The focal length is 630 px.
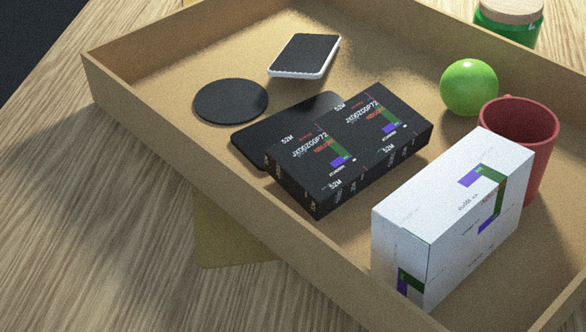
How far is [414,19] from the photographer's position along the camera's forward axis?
0.88 meters

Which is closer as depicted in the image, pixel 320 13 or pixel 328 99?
pixel 328 99

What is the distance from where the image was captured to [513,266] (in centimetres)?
62.2

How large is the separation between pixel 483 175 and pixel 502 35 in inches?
12.70

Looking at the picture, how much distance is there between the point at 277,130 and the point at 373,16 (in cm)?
28.3

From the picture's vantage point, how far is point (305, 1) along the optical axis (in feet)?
3.31

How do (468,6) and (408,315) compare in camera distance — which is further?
(468,6)

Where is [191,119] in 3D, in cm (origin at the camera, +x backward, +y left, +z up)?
(-79.5, 12.8, 5.9)

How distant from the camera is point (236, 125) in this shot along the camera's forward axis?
0.79 metres

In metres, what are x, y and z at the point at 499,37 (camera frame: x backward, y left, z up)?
(-0.793, -0.259, 0.162)

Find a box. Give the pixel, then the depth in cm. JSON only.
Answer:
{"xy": [450, 216], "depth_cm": 53.1}

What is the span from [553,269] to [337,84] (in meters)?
0.37

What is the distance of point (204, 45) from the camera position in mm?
914

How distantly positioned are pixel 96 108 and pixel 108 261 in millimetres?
261

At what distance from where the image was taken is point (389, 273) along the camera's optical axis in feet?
1.88

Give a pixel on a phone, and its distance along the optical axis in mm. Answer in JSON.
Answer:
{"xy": [305, 56], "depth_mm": 844}

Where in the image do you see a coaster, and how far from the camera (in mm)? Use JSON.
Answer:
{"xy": [231, 102], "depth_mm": 814}

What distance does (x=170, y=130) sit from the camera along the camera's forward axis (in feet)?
2.26

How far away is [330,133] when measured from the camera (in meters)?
0.70

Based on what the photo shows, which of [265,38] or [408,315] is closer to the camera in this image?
[408,315]
